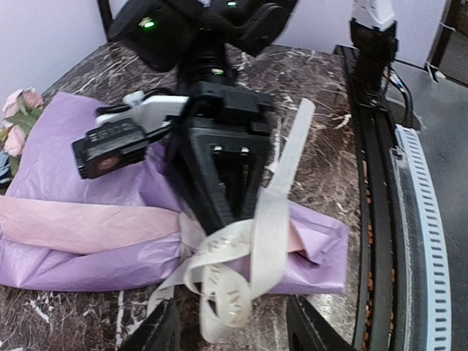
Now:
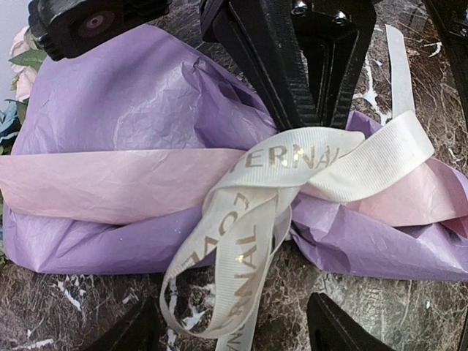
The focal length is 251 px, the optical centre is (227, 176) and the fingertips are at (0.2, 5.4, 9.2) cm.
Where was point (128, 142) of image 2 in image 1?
[94, 198]
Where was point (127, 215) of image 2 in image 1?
[91, 247]
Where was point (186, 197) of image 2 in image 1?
[130, 237]
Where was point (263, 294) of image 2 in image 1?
[183, 308]
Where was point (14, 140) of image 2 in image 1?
[8, 185]
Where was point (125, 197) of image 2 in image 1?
[91, 235]
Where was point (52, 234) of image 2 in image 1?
[32, 259]
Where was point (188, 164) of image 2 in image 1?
[133, 216]
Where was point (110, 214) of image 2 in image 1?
[80, 246]
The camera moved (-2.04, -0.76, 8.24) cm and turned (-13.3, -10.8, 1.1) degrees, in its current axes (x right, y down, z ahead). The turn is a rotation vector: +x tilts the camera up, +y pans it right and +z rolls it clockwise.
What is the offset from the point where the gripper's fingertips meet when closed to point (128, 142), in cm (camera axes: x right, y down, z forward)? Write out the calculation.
Match in image 1: (94, 198)
Lens distortion: too large to triangulate
Depth ≈ 16.0 cm
Right of the camera ≈ -6.7 cm
Down from the camera ≈ -2.3 cm
From the fingertips = (right, down, depth) − fingertips = (-6.7, -2.3, 16.0) − (0.2, 5.4, 9.2) = (-6.9, -7.7, 6.8) cm
Would closing now pinch that exact spot? no
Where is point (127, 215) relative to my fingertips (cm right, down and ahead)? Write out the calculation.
Match in image 1: (91, 247)
Lens distortion: too large to triangulate
Depth ≈ 14.8 cm
Right of the camera ≈ -6.3 cm
Down from the camera ≈ 2.4 cm
From the fingertips = (right, down, depth) − fingertips = (-6.3, 2.4, 14.8) − (0.2, 5.4, 9.2) = (-6.5, -3.0, 5.6) cm
Would closing now pinch that exact spot? no
